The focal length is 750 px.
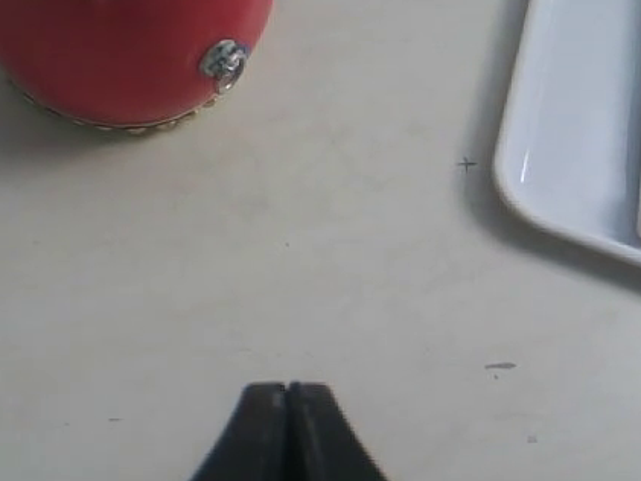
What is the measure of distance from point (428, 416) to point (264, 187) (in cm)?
12.6

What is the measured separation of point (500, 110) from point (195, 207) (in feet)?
0.57

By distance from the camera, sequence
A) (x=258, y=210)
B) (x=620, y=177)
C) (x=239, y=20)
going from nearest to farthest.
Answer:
(x=239, y=20), (x=258, y=210), (x=620, y=177)

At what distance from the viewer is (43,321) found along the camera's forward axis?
0.30 metres

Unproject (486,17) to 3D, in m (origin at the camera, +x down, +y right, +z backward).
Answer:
(-0.127, 0.094, -0.434)

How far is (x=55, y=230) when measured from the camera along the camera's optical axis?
1.043 feet

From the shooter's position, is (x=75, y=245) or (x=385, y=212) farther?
(x=385, y=212)

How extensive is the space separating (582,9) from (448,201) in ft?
0.56

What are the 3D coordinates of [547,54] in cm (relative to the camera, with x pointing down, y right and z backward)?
(-10.4, 12.6, -42.6)

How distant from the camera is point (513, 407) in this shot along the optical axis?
1.054 ft

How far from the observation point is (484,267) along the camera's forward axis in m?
0.35

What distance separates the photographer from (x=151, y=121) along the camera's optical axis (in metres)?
0.33

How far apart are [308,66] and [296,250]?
0.360ft

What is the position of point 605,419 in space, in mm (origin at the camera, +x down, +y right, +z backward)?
(76, 121, -327)

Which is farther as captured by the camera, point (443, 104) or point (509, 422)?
point (443, 104)

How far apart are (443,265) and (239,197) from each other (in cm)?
9.9

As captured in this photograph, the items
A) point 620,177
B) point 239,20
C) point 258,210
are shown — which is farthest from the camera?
point 620,177

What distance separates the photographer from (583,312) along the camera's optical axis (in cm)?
35.1

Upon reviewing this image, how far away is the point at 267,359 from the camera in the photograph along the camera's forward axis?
0.31 meters

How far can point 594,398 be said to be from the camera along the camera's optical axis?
33.1cm

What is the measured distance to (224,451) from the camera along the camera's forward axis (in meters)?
0.09

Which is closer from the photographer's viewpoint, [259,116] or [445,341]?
[445,341]

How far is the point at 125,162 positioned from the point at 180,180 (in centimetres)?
2.6
